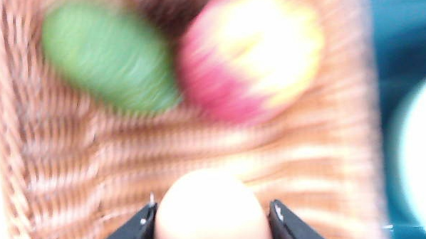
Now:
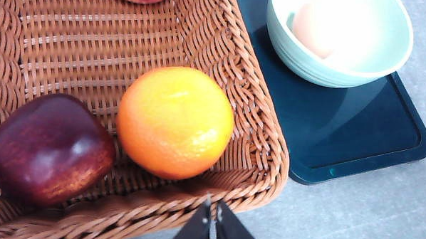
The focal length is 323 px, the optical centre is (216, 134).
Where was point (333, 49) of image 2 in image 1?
out of view
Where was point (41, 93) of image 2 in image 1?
out of view
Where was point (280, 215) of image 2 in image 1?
out of view
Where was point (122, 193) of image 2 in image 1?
out of view
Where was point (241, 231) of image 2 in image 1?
on the gripper
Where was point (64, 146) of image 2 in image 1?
out of view
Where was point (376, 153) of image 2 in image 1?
out of view
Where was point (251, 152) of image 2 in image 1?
out of view
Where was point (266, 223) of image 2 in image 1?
out of view
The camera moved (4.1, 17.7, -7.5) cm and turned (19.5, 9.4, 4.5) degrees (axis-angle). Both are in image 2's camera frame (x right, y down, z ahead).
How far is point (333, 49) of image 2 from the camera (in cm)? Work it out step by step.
In image 1: out of view, so can't triangulate
Depth ≈ 33.3 cm
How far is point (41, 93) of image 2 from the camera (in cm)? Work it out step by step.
In image 1: out of view, so can't triangulate
Depth ≈ 24.4 cm
